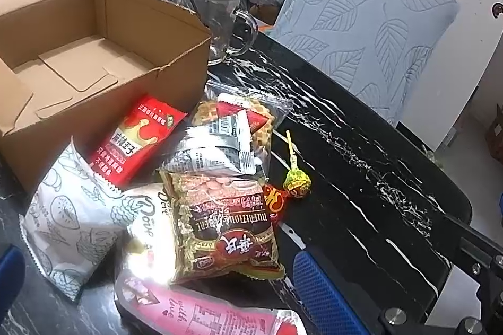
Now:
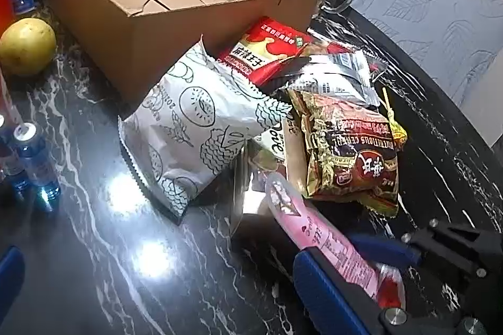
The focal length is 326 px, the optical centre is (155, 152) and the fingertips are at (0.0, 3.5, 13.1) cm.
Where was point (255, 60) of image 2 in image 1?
[129, 147]
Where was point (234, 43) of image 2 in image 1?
[114, 129]
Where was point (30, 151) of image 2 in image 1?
out of view
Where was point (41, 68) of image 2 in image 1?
out of view
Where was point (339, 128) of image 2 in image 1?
[204, 211]
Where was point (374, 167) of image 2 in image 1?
[240, 245]
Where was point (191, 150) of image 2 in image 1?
[69, 248]
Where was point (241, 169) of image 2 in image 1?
[117, 257]
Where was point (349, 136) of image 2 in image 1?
[214, 218]
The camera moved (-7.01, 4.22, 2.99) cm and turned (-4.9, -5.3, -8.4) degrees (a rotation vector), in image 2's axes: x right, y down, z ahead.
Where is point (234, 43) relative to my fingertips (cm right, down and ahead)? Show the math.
Match in image 1: (114, 129)
Lens distortion: small
With the camera's turn undone = (114, 129) rotated by (4.9, 5.3, 8.4) degrees = (150, 97)
Parallax in x = 150 - 234 = -84 px
Pixels from centre = 150 - 155 = -5 px
Depth = (focal length * move right - pixels from centre * move ahead) / parallax = (326 * (-7.01) - (-5) * 2.99) / (-84) = (-2285.26 - (-14.95)) / (-84) = -2270.31 / (-84) = 27.0 cm
Right of the camera ≈ 7.0 cm
Down from the camera ≈ -9.6 cm
From the fingertips = (right, down, depth) - fingertips = (7.0, -9.6, 27.0) - (0.0, 3.5, 13.1) = (7.0, -13.1, 13.9) cm
If I closed now, would that point be between the fingertips? no
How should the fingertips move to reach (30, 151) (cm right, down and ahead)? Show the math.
Match in image 1: out of view, so can't triangulate
Estimated depth ≈ 17.2 cm
Right of the camera ≈ -7.0 cm
Down from the camera ≈ -0.1 cm
From the fingertips = (right, down, depth) - fingertips = (-7.0, -0.1, 17.2) - (0.0, 3.5, 13.1) = (-7.0, -3.6, 4.1) cm
If I closed now, would that point be between the fingertips? no
